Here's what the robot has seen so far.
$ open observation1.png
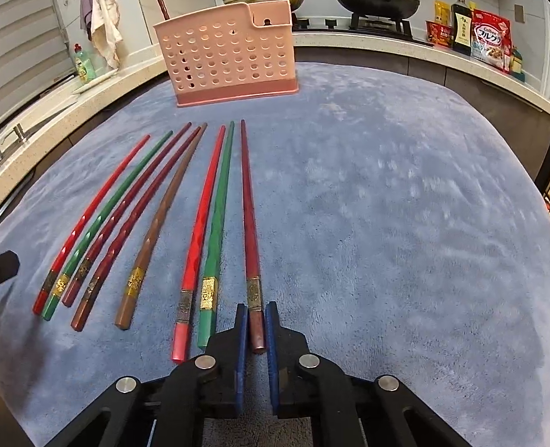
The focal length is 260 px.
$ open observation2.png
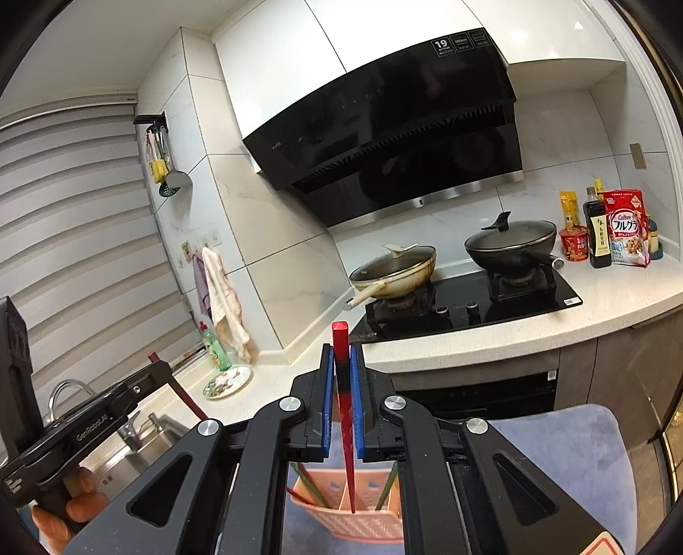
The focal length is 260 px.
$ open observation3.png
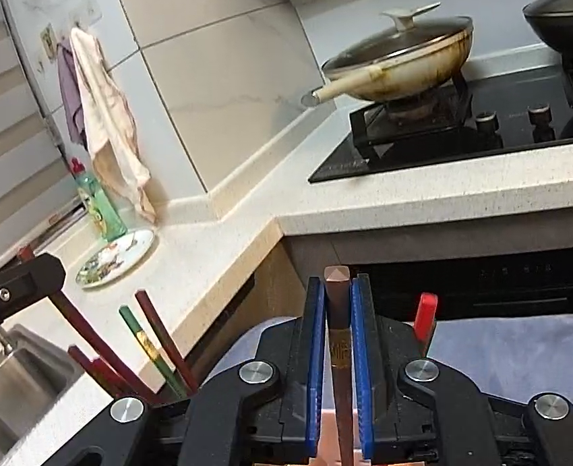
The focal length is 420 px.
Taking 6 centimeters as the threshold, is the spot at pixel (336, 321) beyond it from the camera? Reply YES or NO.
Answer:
YES
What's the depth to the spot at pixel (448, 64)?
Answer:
Maybe 66.0 centimeters.
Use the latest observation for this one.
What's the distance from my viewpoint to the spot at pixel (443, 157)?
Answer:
Looks like 62.9 centimeters.
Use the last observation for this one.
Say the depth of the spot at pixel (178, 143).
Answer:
The spot at pixel (178, 143) sits about 74.6 centimeters away.
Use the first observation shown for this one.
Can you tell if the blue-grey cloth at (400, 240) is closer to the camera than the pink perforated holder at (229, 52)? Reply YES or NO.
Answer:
YES
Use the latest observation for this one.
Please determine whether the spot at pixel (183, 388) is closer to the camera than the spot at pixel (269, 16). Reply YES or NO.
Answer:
YES
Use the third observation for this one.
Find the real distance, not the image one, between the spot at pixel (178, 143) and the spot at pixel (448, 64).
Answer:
Around 51.3 centimeters, point to point.
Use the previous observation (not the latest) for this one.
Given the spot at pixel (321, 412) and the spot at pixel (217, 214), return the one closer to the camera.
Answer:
The spot at pixel (321, 412) is the nearer one.
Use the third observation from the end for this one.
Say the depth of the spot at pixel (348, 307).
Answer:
Maybe 12.0 centimeters.
